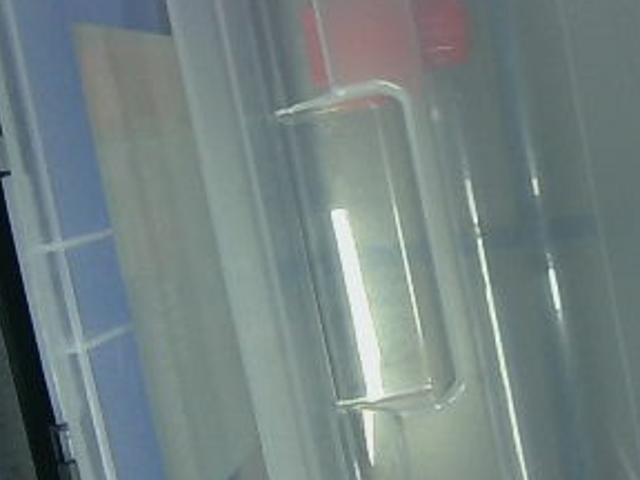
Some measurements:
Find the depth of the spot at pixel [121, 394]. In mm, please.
289

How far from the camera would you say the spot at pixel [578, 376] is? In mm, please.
423

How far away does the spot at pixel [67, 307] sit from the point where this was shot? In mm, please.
279

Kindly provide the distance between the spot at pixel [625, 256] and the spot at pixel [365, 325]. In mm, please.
112

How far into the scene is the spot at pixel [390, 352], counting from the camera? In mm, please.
433

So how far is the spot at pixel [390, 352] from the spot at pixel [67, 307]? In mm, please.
183

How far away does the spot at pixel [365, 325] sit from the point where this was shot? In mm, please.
433

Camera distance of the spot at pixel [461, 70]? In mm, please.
414

